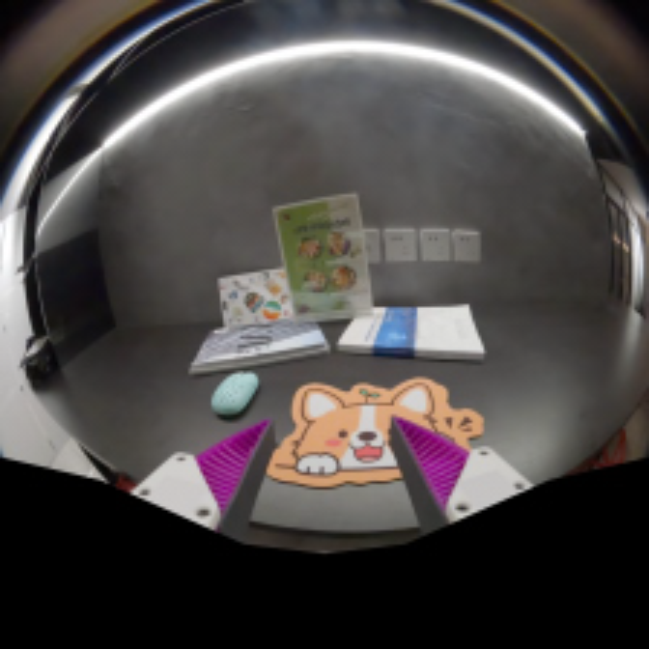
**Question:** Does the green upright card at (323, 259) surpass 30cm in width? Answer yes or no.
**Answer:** No

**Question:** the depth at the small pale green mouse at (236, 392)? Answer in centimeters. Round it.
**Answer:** 37cm

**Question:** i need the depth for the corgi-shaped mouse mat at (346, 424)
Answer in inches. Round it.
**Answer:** 13in

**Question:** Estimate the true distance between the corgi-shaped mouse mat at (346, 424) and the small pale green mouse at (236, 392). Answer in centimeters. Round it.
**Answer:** 18cm

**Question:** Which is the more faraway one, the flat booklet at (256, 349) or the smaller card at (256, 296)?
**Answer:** The smaller card

